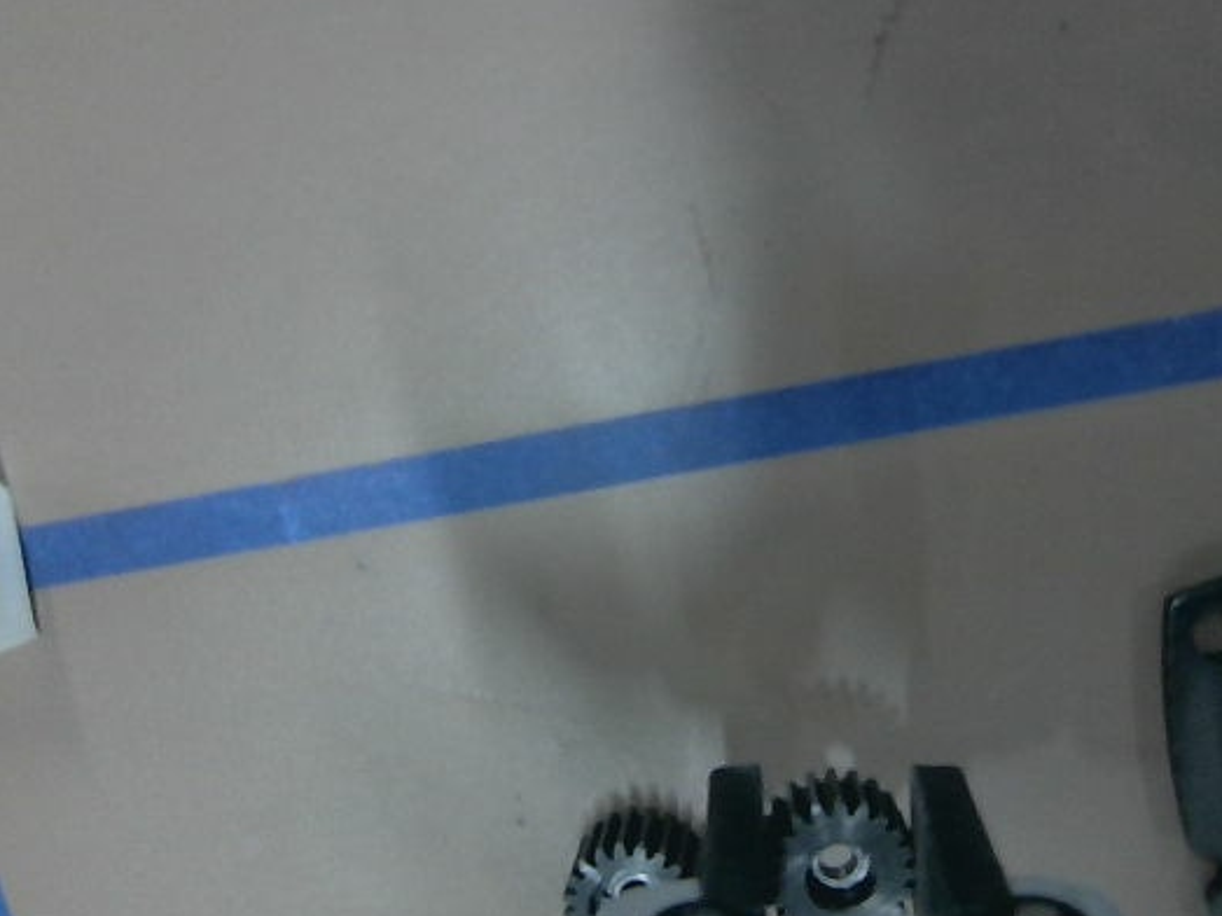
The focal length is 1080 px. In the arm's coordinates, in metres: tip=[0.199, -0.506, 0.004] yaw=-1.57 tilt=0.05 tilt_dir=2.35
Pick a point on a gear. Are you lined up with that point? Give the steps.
Gear: at (846, 840)
Spot straight below the gripper: (835, 834)
Error right in the image ≈ 0.001 m
Error up in the image ≈ 0.005 m
Image right, in the arm's axes = (cos(yaw), sin(yaw)) = (cos(-1.57), sin(-1.57)) = (0.001, -1.000)
Image up, in the arm's axes = (-sin(yaw), cos(yaw)) = (1.000, 0.001)
Move = error right × image right + error up × image up = 0.001 × (0.001, -1.000) + 0.005 × (1.000, 0.001) = (0.005, -0.001) m
Target = tip + move = (0.199, -0.506) + (0.005, -0.001) = (0.204, -0.507) m
Length of the move = √(0.005² + (-0.001)²) = 0.005 m
Lined up (within 0.02 m)? 0.005 < 0.02, so yes
